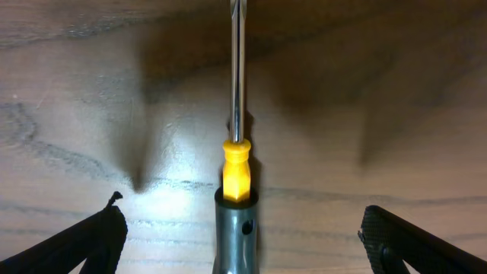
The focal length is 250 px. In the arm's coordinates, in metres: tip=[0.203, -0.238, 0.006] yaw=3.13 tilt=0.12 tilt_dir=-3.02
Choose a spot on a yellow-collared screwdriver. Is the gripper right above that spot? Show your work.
Yellow-collared screwdriver: pixel (237, 164)
Spot straight below the gripper: (240, 222)
Error right in the image ≈ 0.000 m
Error up in the image ≈ 0.023 m
Image right, in the arm's axes = (cos(yaw), sin(yaw)) = (cos(3.13), sin(3.13)) = (-1.000, 0.012)
Image up, in the arm's axes = (-sin(yaw), cos(yaw)) = (-0.012, -1.000)
Move = error right * image right + error up * image up = 0.000 * (-1.000, 0.012) + 0.023 * (-0.012, -1.000) = (0.000, -0.023) m
Target = tip + move = (0.203, -0.238) + (0.000, -0.023) = (0.203, -0.261) m
Length of the move = sqrt(0.000^2 + (-0.023)^2) = 0.023 m
Lined up (within 0.02 m)? 0.023 >= 0.02, so no
